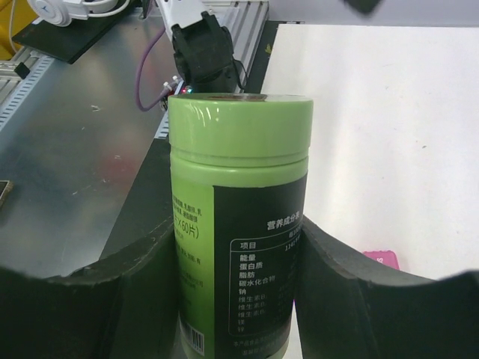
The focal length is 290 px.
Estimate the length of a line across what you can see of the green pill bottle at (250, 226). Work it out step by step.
Actual size: about 4.5 cm
Opposite edges: (174, 226), (300, 226)
Size in the image = 300 - 174 = 126 px
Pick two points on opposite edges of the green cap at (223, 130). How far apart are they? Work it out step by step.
Actual size: about 4.5 cm
Opposite edges: (170, 130), (310, 130)
Size in the image = 310 - 170 = 140 px
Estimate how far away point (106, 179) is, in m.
0.480
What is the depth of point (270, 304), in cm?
10.6
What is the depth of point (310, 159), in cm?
45.2
